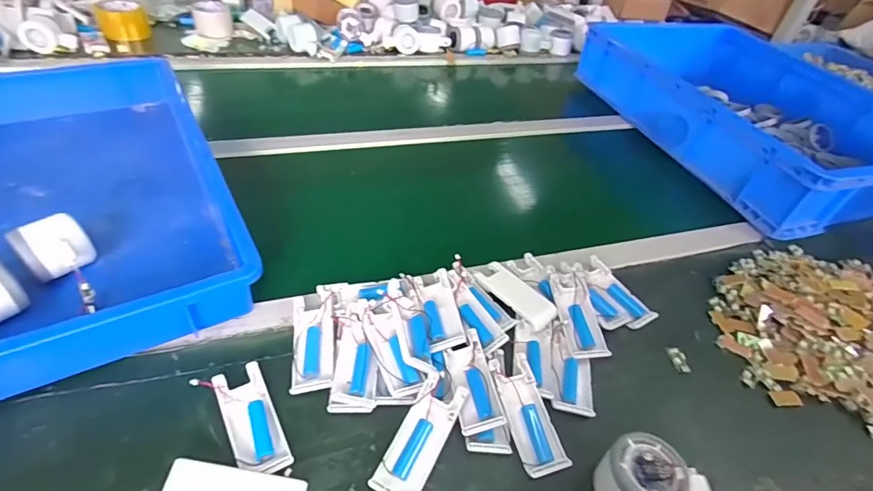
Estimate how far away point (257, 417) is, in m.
0.38
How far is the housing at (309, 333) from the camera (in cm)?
45.0
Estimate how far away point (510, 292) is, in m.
0.52
